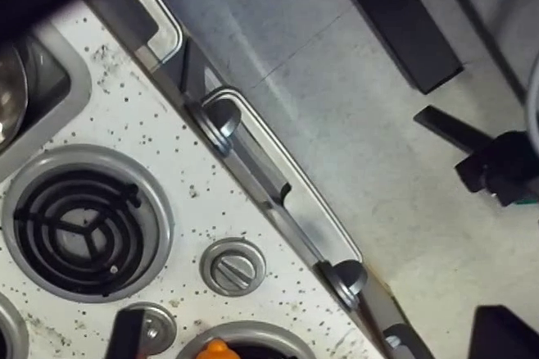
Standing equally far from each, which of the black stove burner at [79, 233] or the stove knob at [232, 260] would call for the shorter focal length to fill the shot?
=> the black stove burner
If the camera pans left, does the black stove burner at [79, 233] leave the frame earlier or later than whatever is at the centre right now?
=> later
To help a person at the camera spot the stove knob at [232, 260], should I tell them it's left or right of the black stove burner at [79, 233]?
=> right
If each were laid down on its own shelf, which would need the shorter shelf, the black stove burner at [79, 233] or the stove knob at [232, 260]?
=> the stove knob
